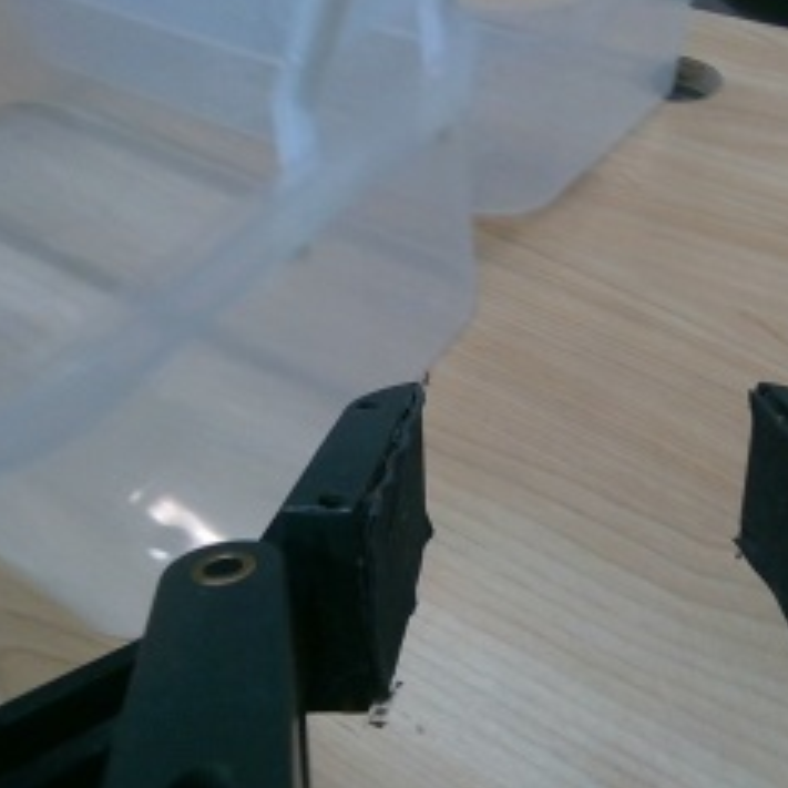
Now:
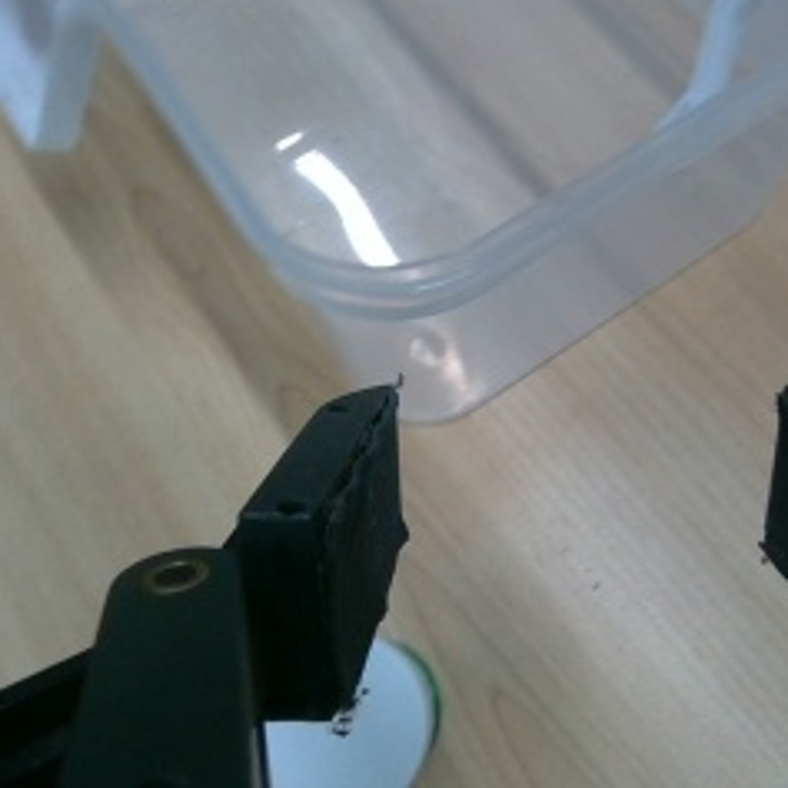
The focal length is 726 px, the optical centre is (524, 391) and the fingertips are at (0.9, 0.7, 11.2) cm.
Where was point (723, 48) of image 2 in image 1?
[298, 136]
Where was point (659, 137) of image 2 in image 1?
[249, 219]
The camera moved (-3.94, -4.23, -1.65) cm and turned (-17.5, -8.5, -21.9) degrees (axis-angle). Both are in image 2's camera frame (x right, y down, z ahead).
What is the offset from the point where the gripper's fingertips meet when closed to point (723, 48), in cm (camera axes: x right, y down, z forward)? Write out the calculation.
Match in image 1: (298, 136)
Lens distortion: small
Corrected for the turn = (298, 136) rotated by (17.5, 8.5, 21.9) degrees = (553, -198)
Parallax in y = -198 - 48 = -246 px
Pixels from centre = -198 - 391 = -589 px
Depth = (focal length * move down - pixels from centre * move ahead) / parallax = (726 * (-4.23) - (-589) * (-1.65)) / (-246) = (-3070.98 - 971.85) / (-246) = -4042.83 / (-246) = 16.4 cm
Right of the camera = (x - centre x) * depth / focal length = (723 - 524) * 16.4 / 726 = 4.5 cm
Down from the camera = (y - centre y) * depth / focal length = (48 - 391) * 16.4 / 726 = -7.7 cm
From the fingertips = (right, down, depth) - fingertips = (4.5, -7.7, 16.4) - (0.9, 0.7, 11.2) = (3.6, -8.4, 5.2) cm
Would closing now pinch that exact spot? no
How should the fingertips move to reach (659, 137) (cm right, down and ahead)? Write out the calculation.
Match in image 1: (249, 219)
Lens distortion: small
Corrected for the turn = (249, 219) rotated by (17.5, 8.5, 21.9) degrees = (470, -110)
Parallax in y = -110 - 137 = -247 px
Pixels from centre = -110 - 391 = -501 px
Depth = (focal length * move down - pixels from centre * move ahead) / parallax = (726 * (-4.23) - (-501) * (-1.65)) / (-247) = (-3070.98 - 826.65) / (-247) = -3897.63 / (-247) = 15.8 cm
Right of the camera = (x - centre x) * depth / focal length = (659 - 524) * 15.8 / 726 = 2.9 cm
Down from the camera = (y - centre y) * depth / focal length = (137 - 391) * 15.8 / 726 = -5.5 cm
From the fingertips = (right, down, depth) - fingertips = (2.9, -5.5, 15.8) - (0.9, 0.7, 11.2) = (2.0, -6.2, 4.6) cm
Would closing now pinch that exact spot? no
